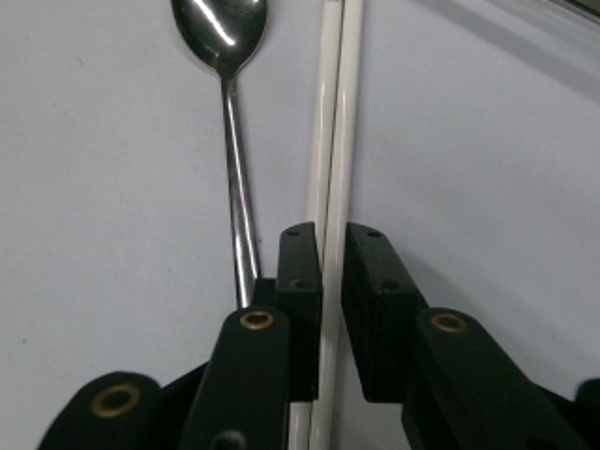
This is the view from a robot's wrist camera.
In this picture, how far from the camera is the chopsticks near 336,120, in mm?
140
How far is the spot at 576,77 from me, looking through this camera, in mm?
139
Please determine how far apart the spoon near 222,36 and the chopsticks near 336,120 are. (in mm)
53
I want to know how far the spoon near 222,36 is from the camera. (in mm)
147
